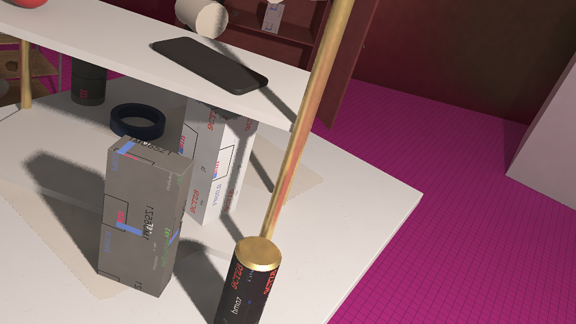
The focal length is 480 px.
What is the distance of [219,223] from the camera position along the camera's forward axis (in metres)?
0.73

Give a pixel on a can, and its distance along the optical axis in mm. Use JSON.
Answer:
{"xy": [247, 286], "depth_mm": 524}

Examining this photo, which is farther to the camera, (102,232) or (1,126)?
(1,126)

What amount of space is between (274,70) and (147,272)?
319mm

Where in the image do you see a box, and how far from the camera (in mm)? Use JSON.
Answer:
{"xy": [142, 214], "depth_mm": 543}

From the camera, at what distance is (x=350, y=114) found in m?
2.81

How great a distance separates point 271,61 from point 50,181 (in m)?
0.37

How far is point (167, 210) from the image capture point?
20.95 inches

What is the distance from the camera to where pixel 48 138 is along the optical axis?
79.2cm

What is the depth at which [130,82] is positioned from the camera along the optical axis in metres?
1.05

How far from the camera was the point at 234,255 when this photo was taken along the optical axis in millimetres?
523

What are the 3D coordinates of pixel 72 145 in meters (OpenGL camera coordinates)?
(-0.355, 0.026, -0.793)

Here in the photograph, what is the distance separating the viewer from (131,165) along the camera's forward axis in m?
0.51

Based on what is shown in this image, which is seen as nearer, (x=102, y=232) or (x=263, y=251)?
(x=263, y=251)

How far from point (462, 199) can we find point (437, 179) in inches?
6.34

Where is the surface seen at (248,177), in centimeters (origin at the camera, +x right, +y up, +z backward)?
(-7.1, -2.8, -87.6)

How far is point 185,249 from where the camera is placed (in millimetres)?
687

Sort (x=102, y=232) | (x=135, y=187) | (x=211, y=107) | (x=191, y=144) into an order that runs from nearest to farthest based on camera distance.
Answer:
(x=135, y=187) < (x=102, y=232) < (x=211, y=107) < (x=191, y=144)

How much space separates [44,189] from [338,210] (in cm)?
47.5
